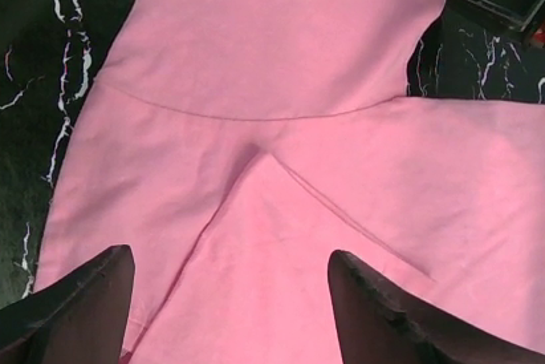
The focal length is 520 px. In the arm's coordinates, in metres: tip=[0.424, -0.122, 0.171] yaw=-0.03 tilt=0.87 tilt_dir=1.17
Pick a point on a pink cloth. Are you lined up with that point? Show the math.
Pink cloth: pixel (251, 141)
Where the gripper would land if lowered straight down: (122, 211)
Gap right in the picture ≈ 0.079 m
Gap up in the picture ≈ 0.041 m
Picture right, in the arm's axes = (cos(yaw), sin(yaw)) = (cos(-0.03), sin(-0.03)) = (1.000, -0.030)
Picture up, in the arm's axes = (-sin(yaw), cos(yaw)) = (0.030, 1.000)
Move = gap right × picture right + gap up × picture up = 0.079 × (1.000, -0.030) + 0.041 × (0.030, 1.000) = (0.080, 0.039) m
Target = tip + move = (0.424, -0.122) + (0.080, 0.039) = (0.504, -0.083) m
Length of the move = √(0.080² + 0.039²) = 0.089 m
Lined up (within 0.02 m)? 0.089 ≥ 0.02, so no
